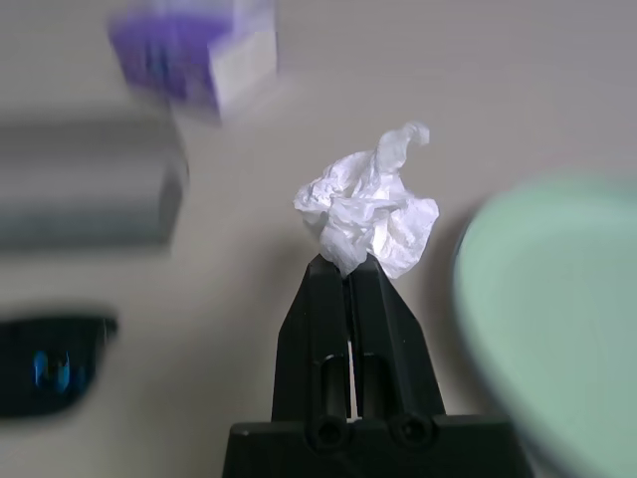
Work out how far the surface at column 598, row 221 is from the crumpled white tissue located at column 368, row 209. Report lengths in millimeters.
184 millimeters.
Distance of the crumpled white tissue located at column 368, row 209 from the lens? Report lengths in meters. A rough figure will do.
0.13 meters.
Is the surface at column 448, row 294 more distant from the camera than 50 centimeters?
No.
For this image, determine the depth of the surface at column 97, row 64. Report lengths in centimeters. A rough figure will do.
41 centimeters.
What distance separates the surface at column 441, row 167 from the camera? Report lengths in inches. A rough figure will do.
11 inches.
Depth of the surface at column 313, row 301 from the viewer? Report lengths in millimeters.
102 millimeters.
